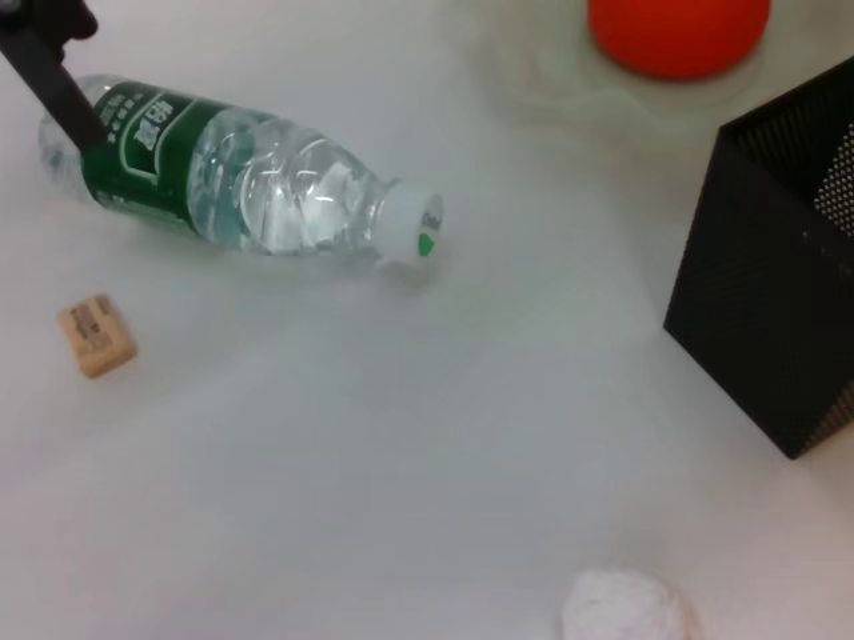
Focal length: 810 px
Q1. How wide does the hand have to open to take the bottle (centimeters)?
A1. ~5.8 cm

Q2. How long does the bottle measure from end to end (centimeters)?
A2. ~18.3 cm

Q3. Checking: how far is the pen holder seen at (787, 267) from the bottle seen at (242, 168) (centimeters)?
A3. ~20.8 cm

